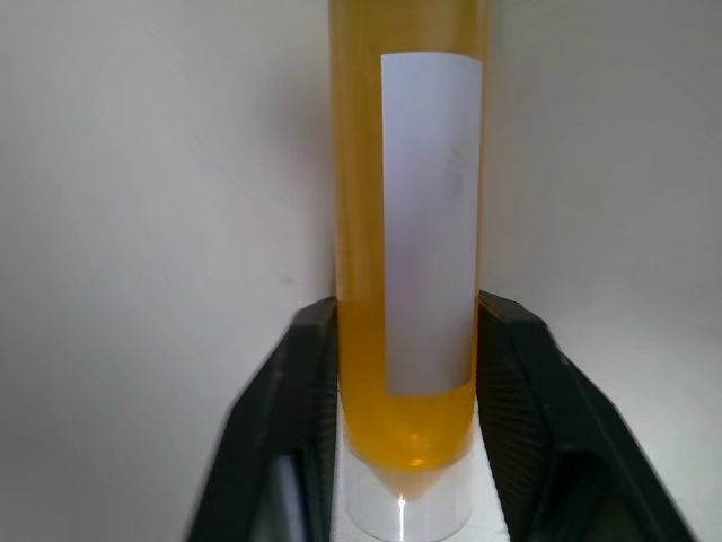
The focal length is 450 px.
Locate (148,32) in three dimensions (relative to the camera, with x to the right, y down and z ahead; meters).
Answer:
(-0.046, -0.053, 0.098)

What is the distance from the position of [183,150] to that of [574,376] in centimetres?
9.2

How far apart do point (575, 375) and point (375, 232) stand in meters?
0.038

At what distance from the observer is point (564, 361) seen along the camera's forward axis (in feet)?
0.218

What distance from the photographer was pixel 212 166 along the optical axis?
0.337 feet

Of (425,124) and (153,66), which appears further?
(153,66)

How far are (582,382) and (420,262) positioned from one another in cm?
3.0

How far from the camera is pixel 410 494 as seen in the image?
92mm

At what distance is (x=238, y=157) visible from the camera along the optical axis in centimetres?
10.2

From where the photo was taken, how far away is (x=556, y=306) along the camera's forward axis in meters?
0.106

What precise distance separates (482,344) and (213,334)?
0.214 feet

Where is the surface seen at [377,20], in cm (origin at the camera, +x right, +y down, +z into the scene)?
(0.3, -3.8, 6.8)

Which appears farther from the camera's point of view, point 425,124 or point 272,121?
point 272,121

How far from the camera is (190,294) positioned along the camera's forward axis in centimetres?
10.9

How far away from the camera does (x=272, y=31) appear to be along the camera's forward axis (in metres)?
0.094

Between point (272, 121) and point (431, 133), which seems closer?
point (431, 133)

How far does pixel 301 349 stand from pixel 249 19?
0.072m

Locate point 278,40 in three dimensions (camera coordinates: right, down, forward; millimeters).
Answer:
(-17, -49, 94)

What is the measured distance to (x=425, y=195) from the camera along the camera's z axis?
0.072 meters

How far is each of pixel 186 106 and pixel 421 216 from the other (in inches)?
2.48

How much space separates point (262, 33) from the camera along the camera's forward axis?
0.095 m
